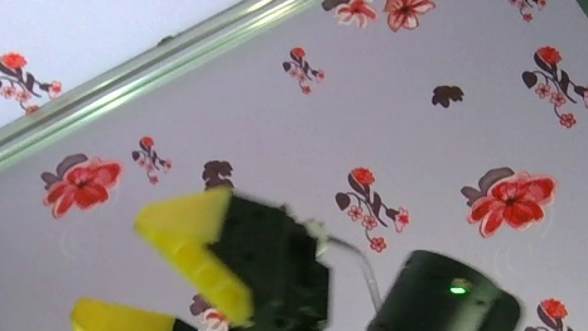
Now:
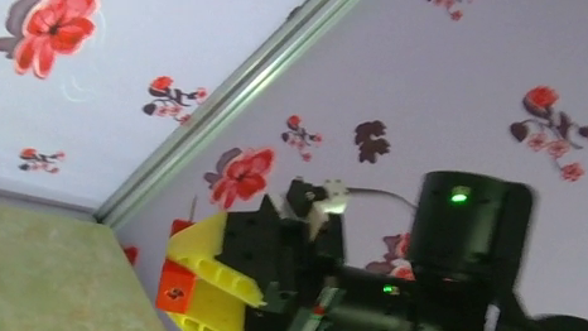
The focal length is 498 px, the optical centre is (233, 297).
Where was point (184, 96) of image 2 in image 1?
[37, 84]
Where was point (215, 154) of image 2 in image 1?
[57, 155]
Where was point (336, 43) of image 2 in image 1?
[200, 82]
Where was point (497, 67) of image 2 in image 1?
[332, 142]
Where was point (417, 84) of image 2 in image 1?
[265, 138]
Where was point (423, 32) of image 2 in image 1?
[277, 95]
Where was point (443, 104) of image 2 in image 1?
[285, 161]
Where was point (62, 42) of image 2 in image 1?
out of view
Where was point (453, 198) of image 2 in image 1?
moved
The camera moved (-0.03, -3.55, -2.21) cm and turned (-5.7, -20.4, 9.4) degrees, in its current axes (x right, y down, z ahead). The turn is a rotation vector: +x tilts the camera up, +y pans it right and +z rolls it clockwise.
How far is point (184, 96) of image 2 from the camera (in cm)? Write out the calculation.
In image 1: (37, 84)
Lens distortion: small
With the camera's turn undone = (37, 84) rotated by (5.7, 20.4, -9.4) degrees = (185, 63)
Parallax in y = 63 − 96 = -33 px
Pixels from centre = 63 − 297 = -234 px
Depth = (focal length × move down − pixels from centre × move ahead) / parallax = (498 × (-3.55) − (-234) × (-2.21)) / (-33) = (-1767.9 − 517.14) / (-33) = -2285.04 / (-33) = 69.2 cm
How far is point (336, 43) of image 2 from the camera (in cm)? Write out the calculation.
In image 1: (200, 82)
Lens distortion: small
With the camera's turn undone = (200, 82) rotated by (5.7, 20.4, -9.4) degrees = (341, 7)
Parallax in y = 7 − 43 = -36 px
Pixels from centre = 7 − 297 = -290 px
Depth = (focal length × move down − pixels from centre × move ahead) / parallax = (498 × (-3.55) − (-290) × (-2.21)) / (-36) = (-1767.9 − 640.9) / (-36) = -2408.8 / (-36) = 66.9 cm
